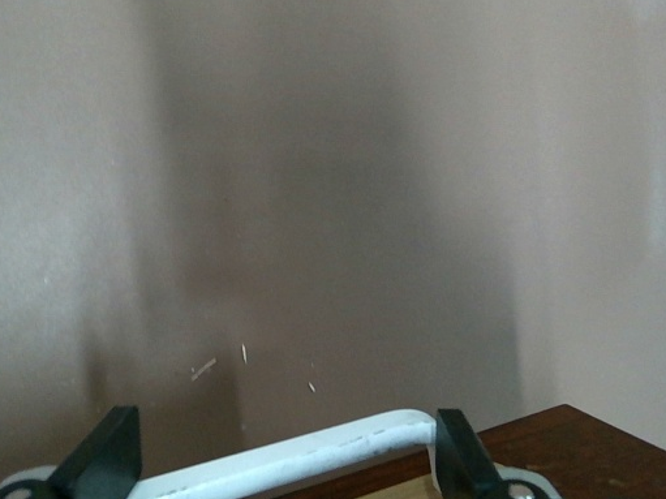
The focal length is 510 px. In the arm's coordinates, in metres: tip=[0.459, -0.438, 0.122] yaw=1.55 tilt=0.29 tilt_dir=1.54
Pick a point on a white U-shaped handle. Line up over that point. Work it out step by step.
White U-shaped handle: pixel (291, 457)
Going straight down, the gripper lands at: (287, 422)
Error right in the picture ≈ -0.003 m
Error up in the picture ≈ -0.002 m
Picture right, in the arm's axes = (cos(yaw), sin(yaw)) = (cos(1.55), sin(1.55)) = (0.021, 1.000)
Picture up, in the arm's axes = (-sin(yaw), cos(yaw)) = (-1.000, 0.021)
Move = error right · picture right + error up · picture up = -0.003 · (0.021, 1.000) + (-0.002) · (-1.000, 0.021) = (0.002, -0.003) m
Target = tip + move = (0.459, -0.438) + (0.002, -0.003) = (0.461, -0.441) m
Distance to move = √(0.002² + (-0.003)²) = 0.004 m
Already lined up (within 0.02 m)? 0.004 < 0.02, so yes
